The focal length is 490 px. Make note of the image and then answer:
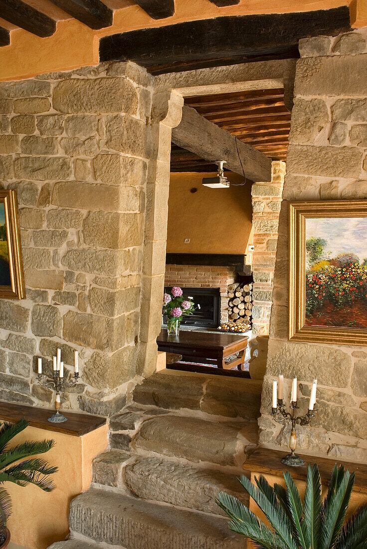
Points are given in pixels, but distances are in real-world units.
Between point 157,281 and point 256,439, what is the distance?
124 centimetres

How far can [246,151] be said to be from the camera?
588cm

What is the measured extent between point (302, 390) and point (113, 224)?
1510 mm

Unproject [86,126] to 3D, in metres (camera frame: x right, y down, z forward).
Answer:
(-0.63, -0.96, 3.16)

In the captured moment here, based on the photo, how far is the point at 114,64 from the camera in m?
3.11

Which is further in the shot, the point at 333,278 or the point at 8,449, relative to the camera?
the point at 8,449

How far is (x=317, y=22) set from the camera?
2.60m

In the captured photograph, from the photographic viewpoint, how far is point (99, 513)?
281cm

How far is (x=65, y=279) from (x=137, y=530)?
1579 millimetres

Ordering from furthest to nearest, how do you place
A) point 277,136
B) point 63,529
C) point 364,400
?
point 277,136 > point 63,529 > point 364,400

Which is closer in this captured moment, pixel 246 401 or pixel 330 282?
pixel 330 282

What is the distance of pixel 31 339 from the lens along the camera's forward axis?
340 centimetres

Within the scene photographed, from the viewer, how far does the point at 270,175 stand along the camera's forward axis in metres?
6.75

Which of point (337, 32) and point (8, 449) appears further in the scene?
point (8, 449)

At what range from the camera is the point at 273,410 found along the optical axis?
2527 millimetres

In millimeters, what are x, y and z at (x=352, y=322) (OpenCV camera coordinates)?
(896, 252, 2594)

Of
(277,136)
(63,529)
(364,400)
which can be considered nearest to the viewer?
(364,400)

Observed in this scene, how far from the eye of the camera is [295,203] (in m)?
2.66

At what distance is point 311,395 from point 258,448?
0.50 metres

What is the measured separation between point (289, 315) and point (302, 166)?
0.82 meters

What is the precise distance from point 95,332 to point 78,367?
284 mm

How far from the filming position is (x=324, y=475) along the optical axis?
94.9 inches

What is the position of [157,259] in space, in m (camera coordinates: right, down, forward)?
(-0.18, -0.11, 3.42)
